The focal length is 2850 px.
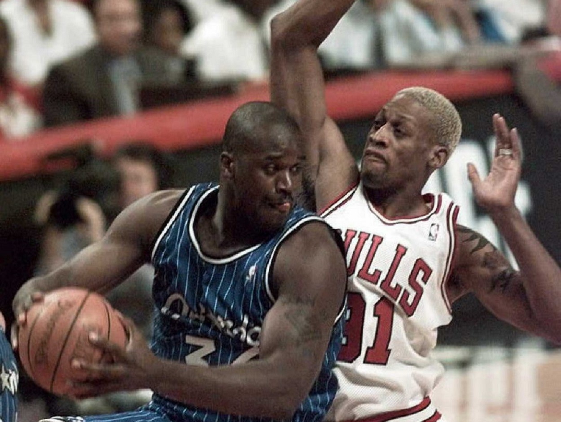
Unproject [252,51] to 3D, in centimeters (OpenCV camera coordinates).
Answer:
(-23, -127, 2256)

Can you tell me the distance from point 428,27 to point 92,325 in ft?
51.8

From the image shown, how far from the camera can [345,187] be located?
416 inches

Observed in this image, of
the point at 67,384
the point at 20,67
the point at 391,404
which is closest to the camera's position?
the point at 67,384

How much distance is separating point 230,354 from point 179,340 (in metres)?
0.31

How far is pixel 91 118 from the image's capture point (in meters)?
19.9

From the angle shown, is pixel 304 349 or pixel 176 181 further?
pixel 176 181

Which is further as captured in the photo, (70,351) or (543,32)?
(543,32)

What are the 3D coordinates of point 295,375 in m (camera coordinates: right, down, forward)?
(0.05, 0.51, 8.80)

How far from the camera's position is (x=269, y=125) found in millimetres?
9312

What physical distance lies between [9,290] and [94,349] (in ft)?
29.9

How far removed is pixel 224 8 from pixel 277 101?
12.4 m

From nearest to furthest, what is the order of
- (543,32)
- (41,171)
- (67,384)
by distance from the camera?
1. (67,384)
2. (41,171)
3. (543,32)

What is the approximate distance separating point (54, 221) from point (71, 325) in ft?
27.7

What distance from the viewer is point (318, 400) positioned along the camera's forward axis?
9.80 m

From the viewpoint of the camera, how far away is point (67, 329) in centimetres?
870

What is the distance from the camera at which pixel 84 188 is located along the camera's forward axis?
56.5 feet

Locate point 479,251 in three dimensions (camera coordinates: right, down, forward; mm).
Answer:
(738, 149, 10523)

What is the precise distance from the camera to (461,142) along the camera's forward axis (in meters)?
20.0

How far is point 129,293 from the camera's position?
1669 centimetres

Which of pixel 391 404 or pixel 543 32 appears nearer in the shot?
pixel 391 404

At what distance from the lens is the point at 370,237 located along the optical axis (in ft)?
33.9

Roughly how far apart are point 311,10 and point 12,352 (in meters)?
1.88
